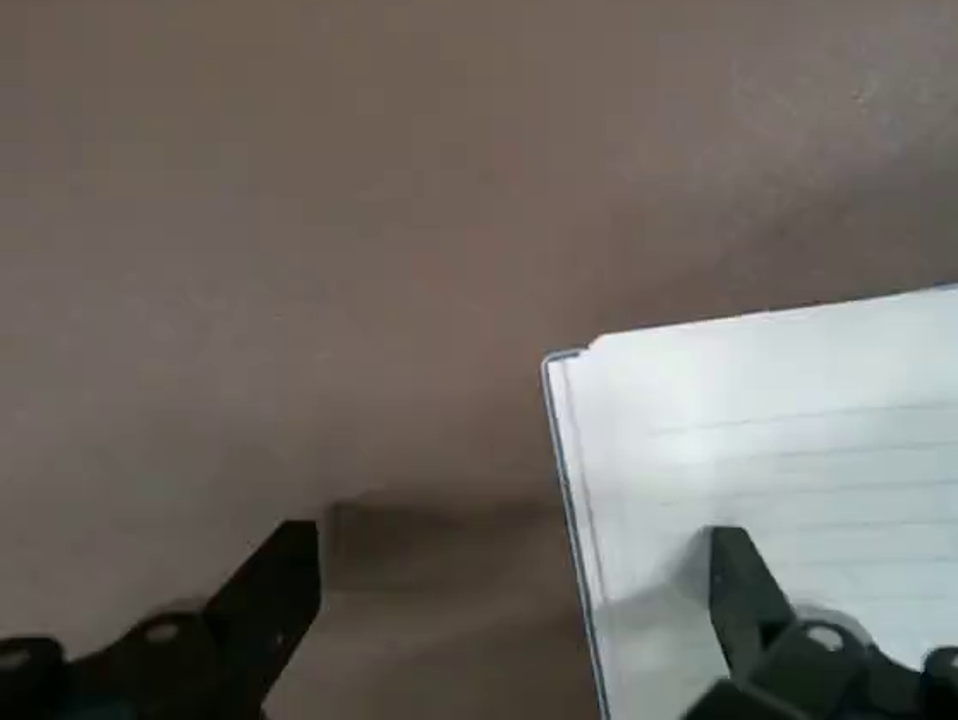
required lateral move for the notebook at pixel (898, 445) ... Right.
